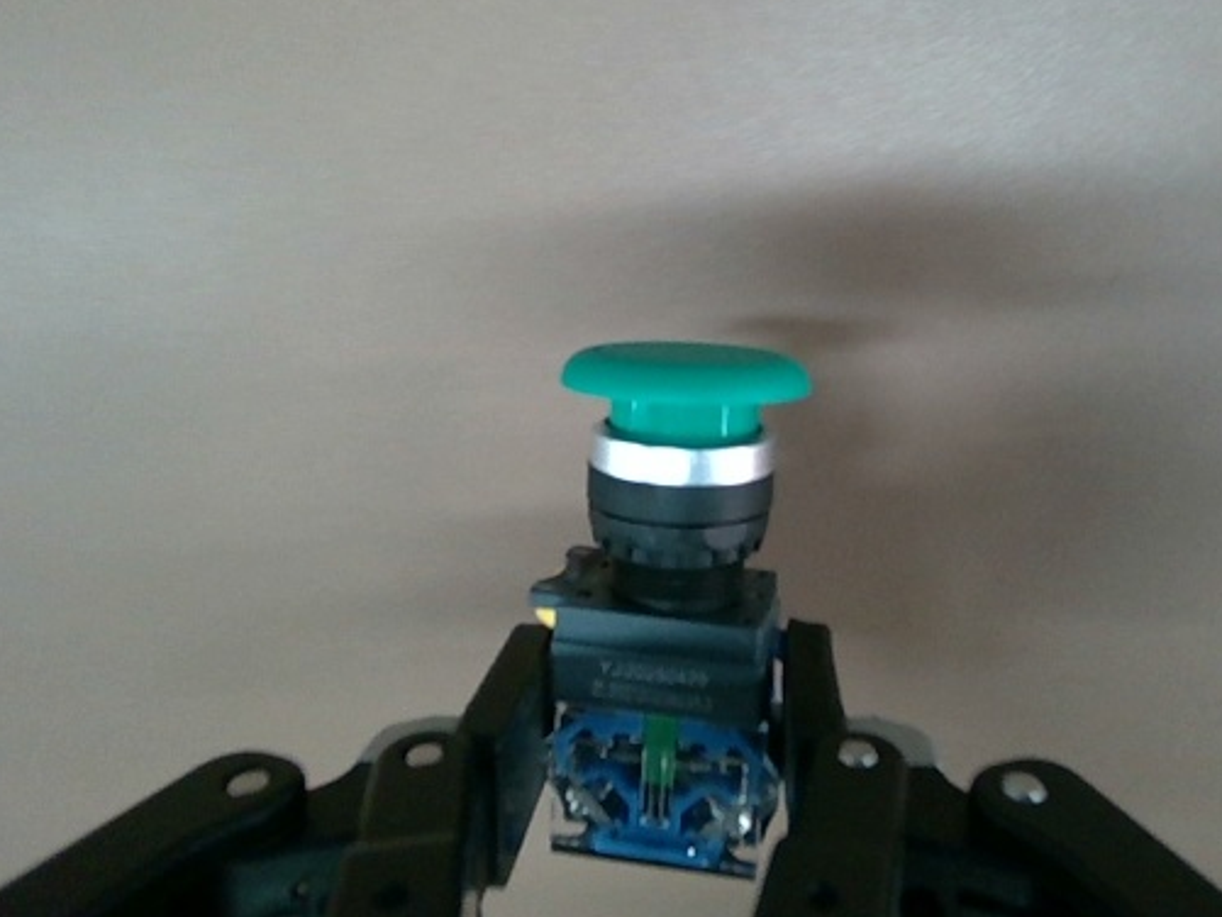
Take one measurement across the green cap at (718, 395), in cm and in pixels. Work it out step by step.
Actual size ~ 3.5 cm
Endpoints: (584, 395), (806, 395)
Apparent size = 806 - 584 = 222 px
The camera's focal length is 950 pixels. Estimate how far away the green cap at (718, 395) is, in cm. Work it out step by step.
Depth = focal length * actual size / apparent size = 950 * 3.5 / 222 = 15.0 cm
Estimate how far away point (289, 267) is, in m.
0.25
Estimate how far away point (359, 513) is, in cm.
25.5
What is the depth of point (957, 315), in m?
0.22
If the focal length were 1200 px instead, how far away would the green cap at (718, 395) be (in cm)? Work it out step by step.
Depth = focal length * actual size / apparent size = 1200 * 3.5 / 222 = 18.9 cm
